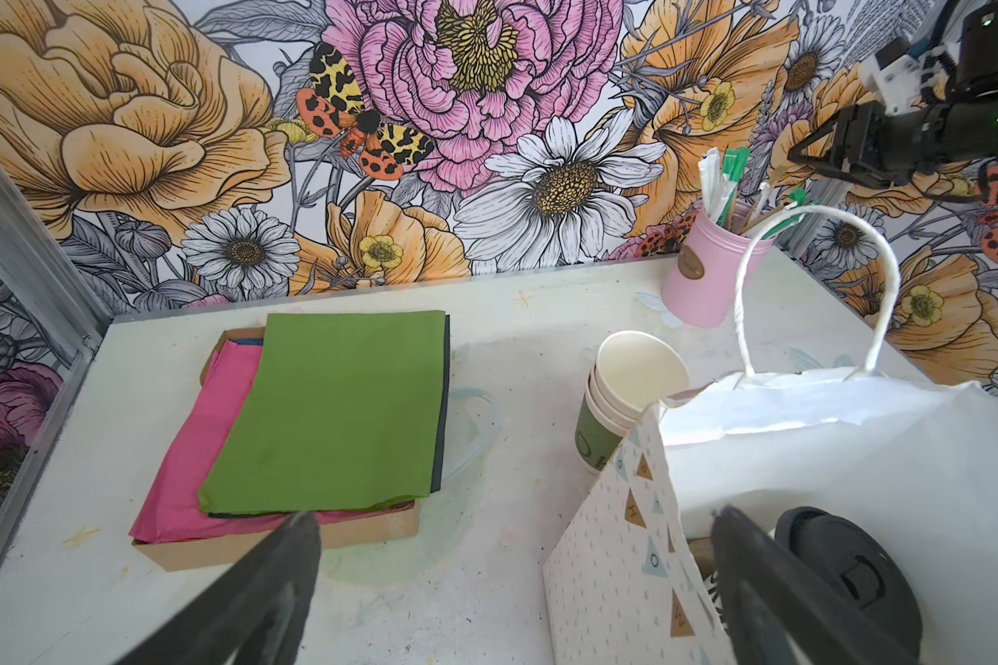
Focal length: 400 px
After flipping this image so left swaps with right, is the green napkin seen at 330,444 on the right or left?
Right

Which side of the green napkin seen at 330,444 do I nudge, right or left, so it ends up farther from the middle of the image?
Right

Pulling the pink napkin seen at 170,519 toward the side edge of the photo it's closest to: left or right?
Left

